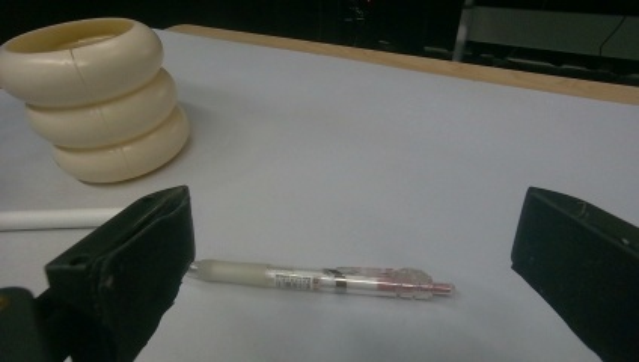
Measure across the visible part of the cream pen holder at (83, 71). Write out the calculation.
True span ~ 12.7 cm
Edges: (66, 22), (120, 179)
Apparent span = sqrt((120 - 66)**2 + (179 - 22)**2) = 166 px
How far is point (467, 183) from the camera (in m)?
0.232
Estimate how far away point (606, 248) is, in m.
0.061
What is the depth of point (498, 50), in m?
1.594
